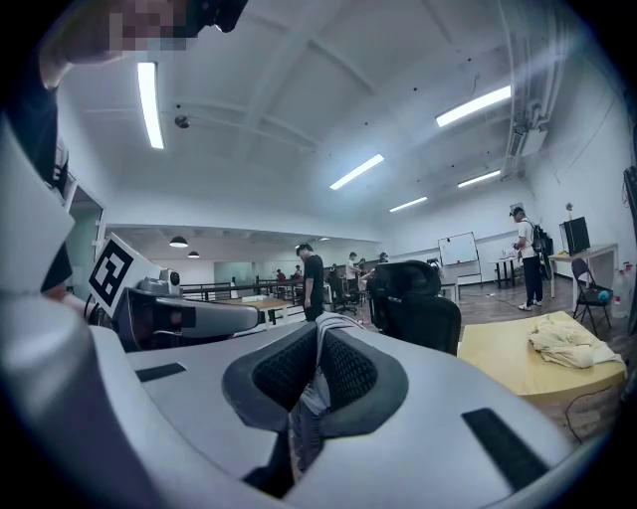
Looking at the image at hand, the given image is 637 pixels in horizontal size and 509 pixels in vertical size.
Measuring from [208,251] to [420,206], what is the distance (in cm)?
866.0

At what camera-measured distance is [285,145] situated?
2801 mm

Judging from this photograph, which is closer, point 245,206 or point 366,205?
point 245,206

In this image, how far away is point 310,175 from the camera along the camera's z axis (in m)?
3.88

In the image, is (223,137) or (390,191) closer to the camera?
(223,137)

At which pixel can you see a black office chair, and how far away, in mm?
(413, 308), 578 mm

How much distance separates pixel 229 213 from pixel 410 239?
19.476 ft

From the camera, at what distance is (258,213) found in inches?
145.77

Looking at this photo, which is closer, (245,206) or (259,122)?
(259,122)

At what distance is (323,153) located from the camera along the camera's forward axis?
315.7cm

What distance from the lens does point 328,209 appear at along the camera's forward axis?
5023 millimetres

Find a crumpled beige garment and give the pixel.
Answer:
(562,342)

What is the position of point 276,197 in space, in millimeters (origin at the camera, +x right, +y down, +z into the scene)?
(-1210, -1537, 3998)

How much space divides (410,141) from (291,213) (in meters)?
3.57

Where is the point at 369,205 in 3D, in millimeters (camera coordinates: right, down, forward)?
(2003, -1851, 5643)

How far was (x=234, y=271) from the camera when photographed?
20.451 ft

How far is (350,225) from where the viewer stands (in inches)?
217.86

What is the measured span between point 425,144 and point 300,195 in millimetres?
3647

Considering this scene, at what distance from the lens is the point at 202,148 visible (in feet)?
7.69
